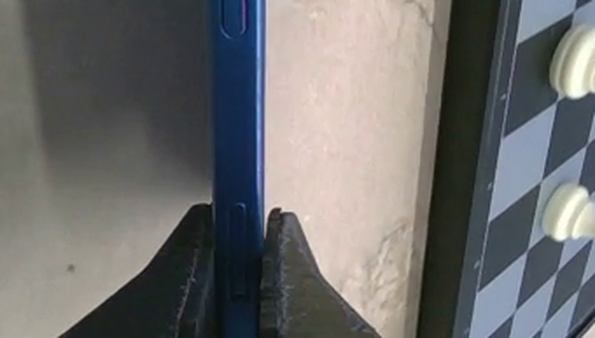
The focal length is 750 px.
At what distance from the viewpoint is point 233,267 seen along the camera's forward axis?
0.126m

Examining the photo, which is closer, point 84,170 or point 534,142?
point 84,170

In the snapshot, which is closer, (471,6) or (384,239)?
(471,6)

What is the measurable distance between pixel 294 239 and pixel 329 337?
4.1 centimetres

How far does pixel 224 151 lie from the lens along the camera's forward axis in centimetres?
11.6

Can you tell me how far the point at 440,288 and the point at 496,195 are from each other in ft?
0.150

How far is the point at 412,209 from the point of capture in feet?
0.889

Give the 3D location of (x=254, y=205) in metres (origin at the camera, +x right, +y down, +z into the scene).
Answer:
(-0.007, 0.006, 0.122)

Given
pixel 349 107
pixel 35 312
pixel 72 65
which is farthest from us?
pixel 349 107

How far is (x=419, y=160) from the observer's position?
0.850 ft

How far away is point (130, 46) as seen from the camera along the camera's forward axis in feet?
0.503

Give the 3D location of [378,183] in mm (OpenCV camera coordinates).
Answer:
(26, 4, 247)

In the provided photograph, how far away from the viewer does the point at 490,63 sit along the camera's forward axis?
0.226 meters

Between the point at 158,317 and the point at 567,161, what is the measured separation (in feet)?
0.813

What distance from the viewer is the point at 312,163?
0.216 m

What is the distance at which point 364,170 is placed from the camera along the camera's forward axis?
0.781 ft

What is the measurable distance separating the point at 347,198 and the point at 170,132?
0.081 meters

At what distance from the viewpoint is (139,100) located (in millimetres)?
162

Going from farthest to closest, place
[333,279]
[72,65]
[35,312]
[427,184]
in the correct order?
[427,184] → [333,279] → [35,312] → [72,65]

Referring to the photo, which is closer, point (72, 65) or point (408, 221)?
point (72, 65)

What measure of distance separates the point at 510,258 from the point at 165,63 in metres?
0.189

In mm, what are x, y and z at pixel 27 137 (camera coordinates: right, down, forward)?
(-53, -6, 145)

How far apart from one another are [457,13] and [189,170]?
103mm
